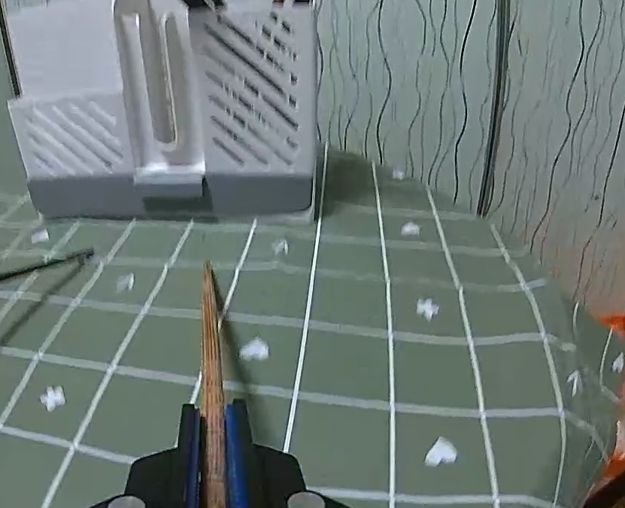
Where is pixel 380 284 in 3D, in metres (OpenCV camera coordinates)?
(0.044, 0.018, 0.295)

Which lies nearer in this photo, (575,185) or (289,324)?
(289,324)

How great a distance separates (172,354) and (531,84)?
548 mm

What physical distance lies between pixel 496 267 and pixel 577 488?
0.161 meters

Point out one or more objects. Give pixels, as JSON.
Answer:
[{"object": "wooden chopstick", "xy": [211, 354]}]

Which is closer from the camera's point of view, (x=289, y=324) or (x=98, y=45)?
(x=289, y=324)

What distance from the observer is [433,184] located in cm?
66.4

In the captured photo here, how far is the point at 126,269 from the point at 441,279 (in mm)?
212

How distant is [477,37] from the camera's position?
0.536m

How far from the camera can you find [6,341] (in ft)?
0.750

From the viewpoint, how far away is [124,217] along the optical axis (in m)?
0.349

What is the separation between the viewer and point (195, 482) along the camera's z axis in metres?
0.084

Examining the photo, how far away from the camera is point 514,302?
0.278 m

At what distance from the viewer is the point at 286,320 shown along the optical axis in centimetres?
26.0

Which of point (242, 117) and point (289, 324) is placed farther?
point (242, 117)

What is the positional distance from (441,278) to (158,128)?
0.225 metres

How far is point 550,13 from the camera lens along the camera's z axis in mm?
471

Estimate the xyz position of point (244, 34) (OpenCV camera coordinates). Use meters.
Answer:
(-0.038, -0.145, 0.278)
